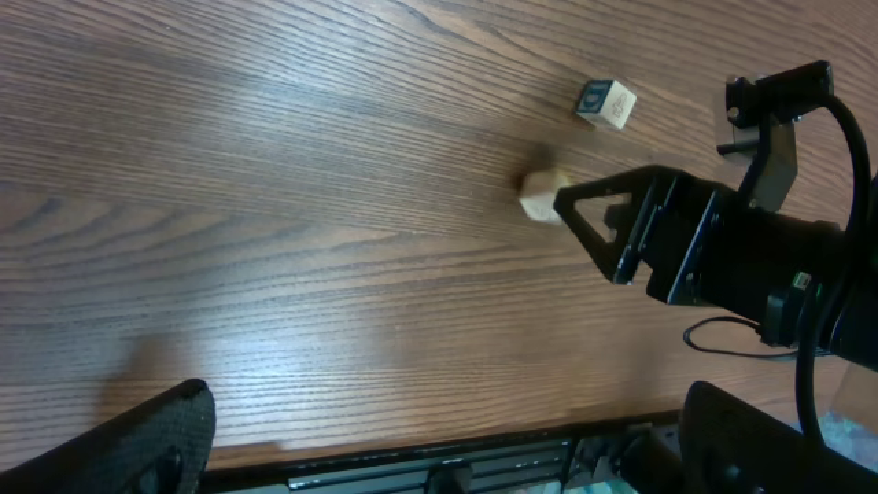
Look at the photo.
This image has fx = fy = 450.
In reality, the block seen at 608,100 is 4.2 cm wide.
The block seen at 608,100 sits 35.6 cm from the camera.
